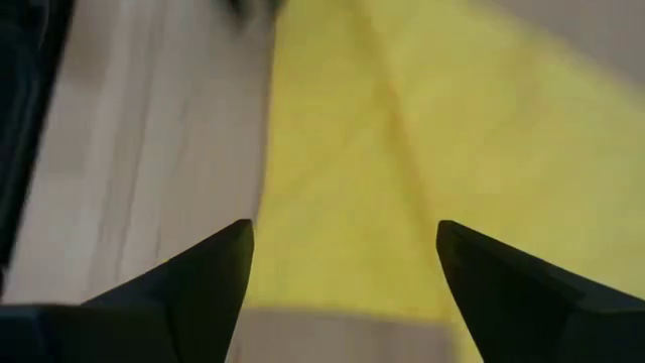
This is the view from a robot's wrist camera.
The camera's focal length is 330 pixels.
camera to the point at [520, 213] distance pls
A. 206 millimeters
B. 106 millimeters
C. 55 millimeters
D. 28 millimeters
A. 206 millimeters
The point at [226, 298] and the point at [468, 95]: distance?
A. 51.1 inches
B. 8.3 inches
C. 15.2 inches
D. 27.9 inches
B. 8.3 inches
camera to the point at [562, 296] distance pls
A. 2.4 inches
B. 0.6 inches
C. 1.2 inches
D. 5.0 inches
A. 2.4 inches
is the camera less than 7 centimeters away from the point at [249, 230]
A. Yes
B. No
B. No
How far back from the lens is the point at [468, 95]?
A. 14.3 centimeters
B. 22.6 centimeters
B. 22.6 centimeters
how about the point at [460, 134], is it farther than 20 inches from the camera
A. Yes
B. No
B. No
